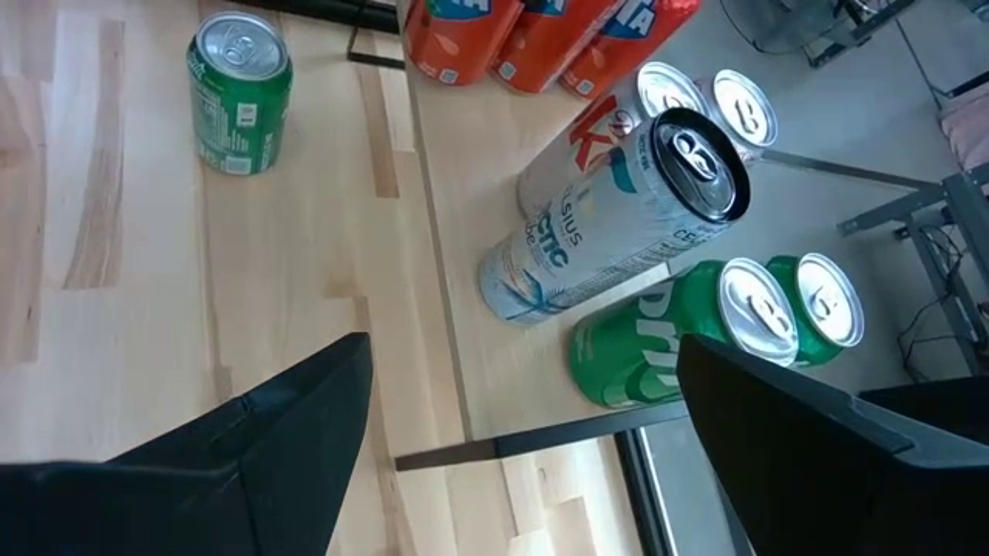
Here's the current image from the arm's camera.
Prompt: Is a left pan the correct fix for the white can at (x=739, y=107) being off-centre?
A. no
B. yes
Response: A

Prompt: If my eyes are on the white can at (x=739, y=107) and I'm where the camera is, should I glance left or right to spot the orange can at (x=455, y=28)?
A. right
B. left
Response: B

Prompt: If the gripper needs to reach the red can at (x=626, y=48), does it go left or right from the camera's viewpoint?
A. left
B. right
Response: B

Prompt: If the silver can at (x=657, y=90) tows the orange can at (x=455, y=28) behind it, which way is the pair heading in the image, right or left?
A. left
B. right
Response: B

